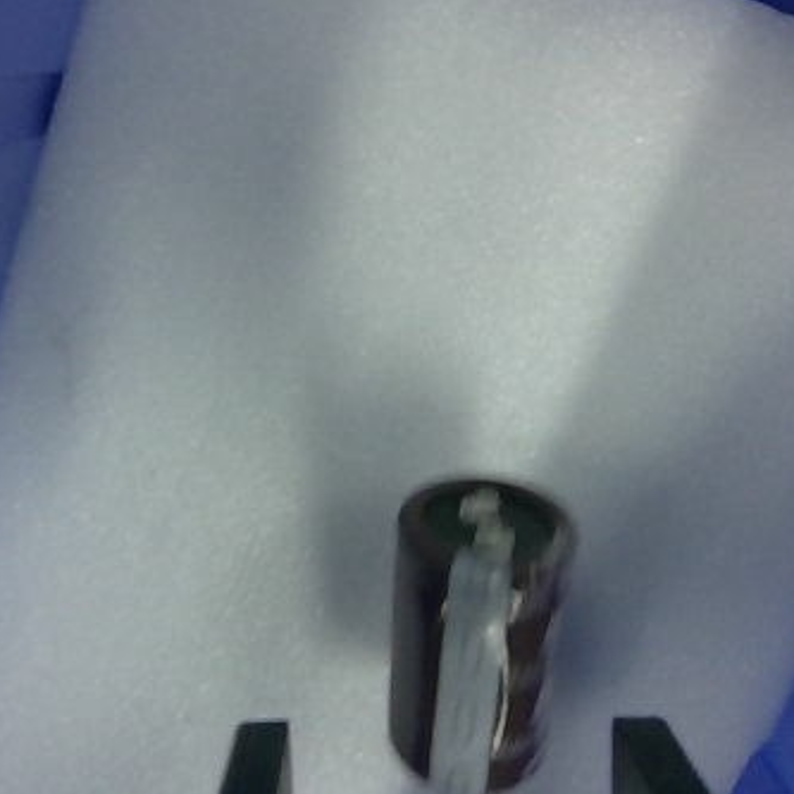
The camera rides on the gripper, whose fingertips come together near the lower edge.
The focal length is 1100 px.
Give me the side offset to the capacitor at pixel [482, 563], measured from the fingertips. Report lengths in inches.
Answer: Right by 0.3 inches.
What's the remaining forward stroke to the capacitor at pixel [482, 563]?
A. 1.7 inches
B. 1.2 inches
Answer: A.
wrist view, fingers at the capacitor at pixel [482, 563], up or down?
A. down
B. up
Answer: B.
